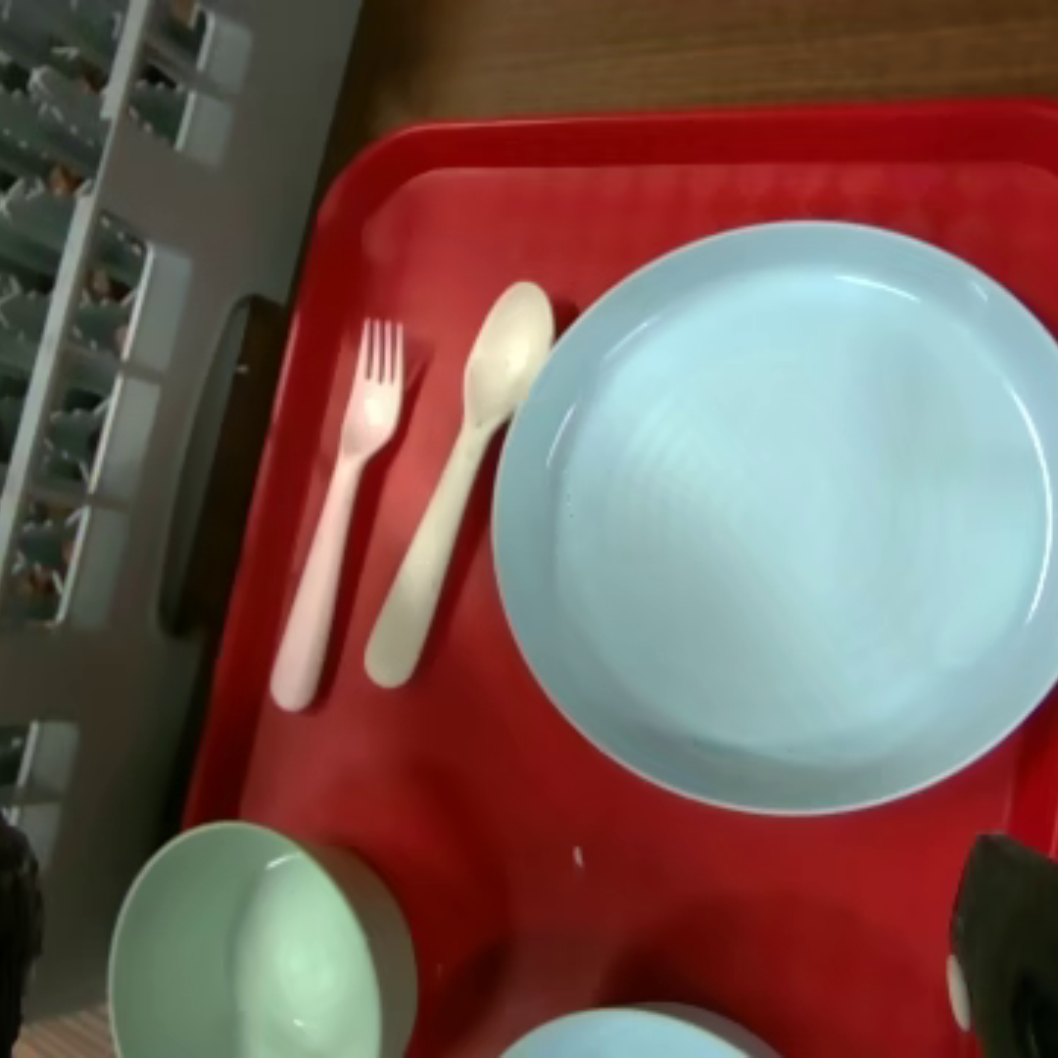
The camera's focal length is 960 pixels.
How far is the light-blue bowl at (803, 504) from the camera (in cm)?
29.7
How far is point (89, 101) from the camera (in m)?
0.376
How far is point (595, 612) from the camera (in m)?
0.327
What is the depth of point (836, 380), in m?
0.303
